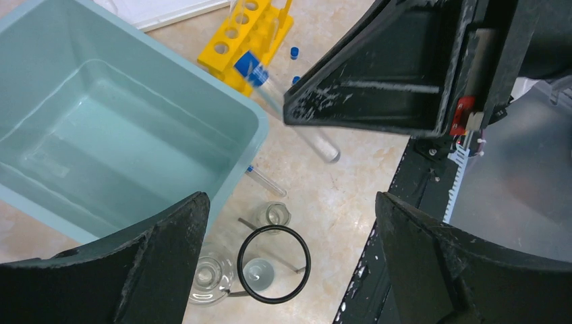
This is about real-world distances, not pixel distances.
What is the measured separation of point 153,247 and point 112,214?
36.4 cm

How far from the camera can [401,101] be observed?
15.4 cm

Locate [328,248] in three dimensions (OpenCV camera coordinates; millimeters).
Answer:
(59, 136, 463)

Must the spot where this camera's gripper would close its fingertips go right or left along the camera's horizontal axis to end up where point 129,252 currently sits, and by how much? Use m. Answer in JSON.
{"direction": "left", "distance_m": 0.043}

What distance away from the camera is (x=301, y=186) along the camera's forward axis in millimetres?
480

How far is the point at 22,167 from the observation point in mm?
374

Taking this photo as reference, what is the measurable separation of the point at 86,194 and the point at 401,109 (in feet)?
1.36

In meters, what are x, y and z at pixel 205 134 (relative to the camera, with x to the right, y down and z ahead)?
(-0.131, -0.042, 0.446)

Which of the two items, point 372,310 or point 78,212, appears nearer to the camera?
point 78,212

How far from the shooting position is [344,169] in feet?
1.68

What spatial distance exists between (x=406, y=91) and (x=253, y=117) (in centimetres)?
21.8

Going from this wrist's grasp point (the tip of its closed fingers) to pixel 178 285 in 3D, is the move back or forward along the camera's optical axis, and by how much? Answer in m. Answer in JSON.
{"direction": "back", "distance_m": 0.039}

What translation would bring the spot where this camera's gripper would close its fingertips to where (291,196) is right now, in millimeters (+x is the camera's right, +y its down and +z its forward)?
(2, 37, 322)

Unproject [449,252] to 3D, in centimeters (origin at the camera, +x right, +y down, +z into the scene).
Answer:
(4.3, 2.5, 7.9)

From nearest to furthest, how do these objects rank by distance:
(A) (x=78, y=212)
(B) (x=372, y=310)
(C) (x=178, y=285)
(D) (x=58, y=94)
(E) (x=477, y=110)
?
(C) (x=178, y=285) < (E) (x=477, y=110) < (A) (x=78, y=212) < (D) (x=58, y=94) < (B) (x=372, y=310)

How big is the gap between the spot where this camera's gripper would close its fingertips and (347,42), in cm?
9.0

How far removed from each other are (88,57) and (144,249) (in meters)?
0.42

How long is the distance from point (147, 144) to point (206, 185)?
0.11 meters

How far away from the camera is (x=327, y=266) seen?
454 mm

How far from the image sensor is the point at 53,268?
5.3 cm

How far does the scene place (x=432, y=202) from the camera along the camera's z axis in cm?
53.0

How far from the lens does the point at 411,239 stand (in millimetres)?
104

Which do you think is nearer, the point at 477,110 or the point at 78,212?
the point at 477,110

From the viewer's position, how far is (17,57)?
0.31 metres

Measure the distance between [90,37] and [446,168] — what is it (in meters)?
0.61

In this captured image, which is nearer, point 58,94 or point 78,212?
point 78,212

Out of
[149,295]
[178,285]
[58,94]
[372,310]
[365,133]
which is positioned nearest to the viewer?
[149,295]
